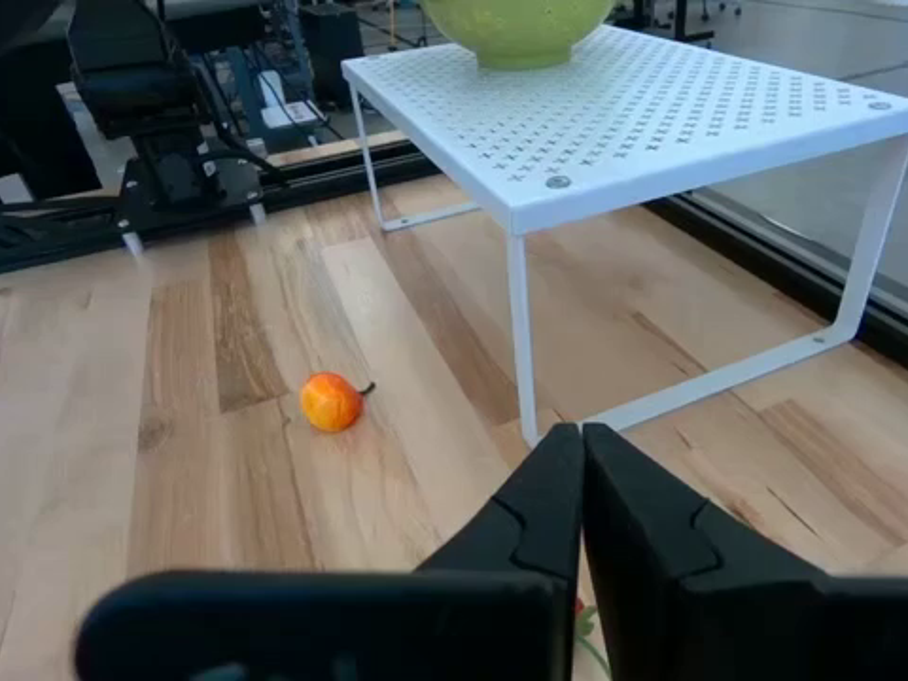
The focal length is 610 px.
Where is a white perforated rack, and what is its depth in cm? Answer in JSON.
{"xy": [583, 139], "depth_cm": 28.0}
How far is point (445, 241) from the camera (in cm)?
51.2
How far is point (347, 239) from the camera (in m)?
0.527
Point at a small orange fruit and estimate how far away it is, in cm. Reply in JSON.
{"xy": [330, 400], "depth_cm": 32.5}
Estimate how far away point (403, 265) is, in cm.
48.3
